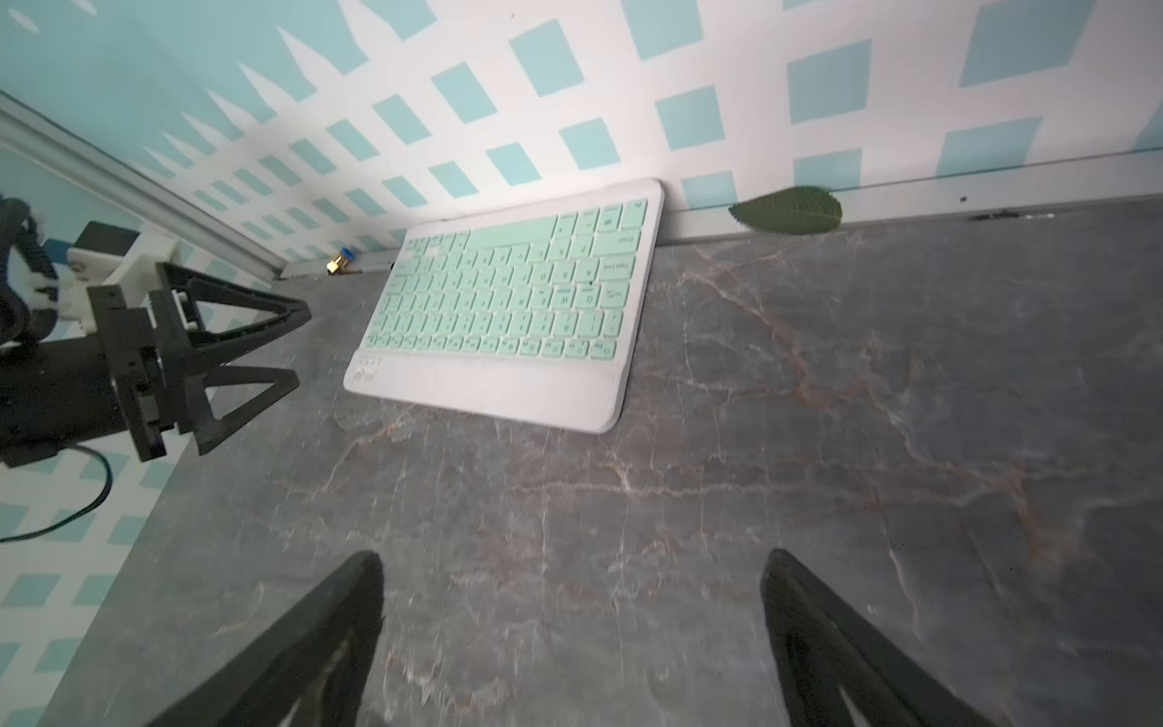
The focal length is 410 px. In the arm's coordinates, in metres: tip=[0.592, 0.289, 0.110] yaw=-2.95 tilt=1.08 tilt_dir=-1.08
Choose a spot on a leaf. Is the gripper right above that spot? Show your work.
Leaf: at (797, 210)
Spot straight below the gripper: (680, 598)
Offset right in the picture ≈ 0.085 m
Offset up in the picture ≈ 0.173 m
Picture right, in the arm's axes = (cos(yaw), sin(yaw)) = (cos(-2.95), sin(-2.95)) = (-0.982, -0.190)
Picture up, in the arm's axes = (-sin(yaw), cos(yaw)) = (0.190, -0.982)
Move = offset right * picture right + offset up * picture up = 0.085 * (-0.982, -0.190) + 0.173 * (0.190, -0.982) = (-0.051, -0.186) m
New position = tip + move = (0.592, 0.289) + (-0.051, -0.186) = (0.541, 0.103) m
Distance to move = sqrt((-0.051)^2 + (-0.186)^2) = 0.193 m
Lined up (within 0.02 m)? 0.193 >= 0.02, so no
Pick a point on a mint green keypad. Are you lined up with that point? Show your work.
Mint green keypad: at (518, 289)
Spot straight below the gripper: (680, 598)
Offset right in the picture ≈ -0.090 m
Offset up in the picture ≈ 0.176 m
Picture right, in the arm's axes = (cos(yaw), sin(yaw)) = (cos(-2.95), sin(-2.95)) = (-0.982, -0.190)
Picture up, in the arm's axes = (-sin(yaw), cos(yaw)) = (0.190, -0.982)
Move = offset right * picture right + offset up * picture up = -0.090 * (-0.982, -0.190) + 0.176 * (0.190, -0.982) = (0.122, -0.156) m
New position = tip + move = (0.592, 0.289) + (0.122, -0.156) = (0.714, 0.133) m
Distance to move = sqrt(0.122^2 + (-0.156)^2) = 0.198 m
Lined up (within 0.02 m)? 0.198 >= 0.02, so no
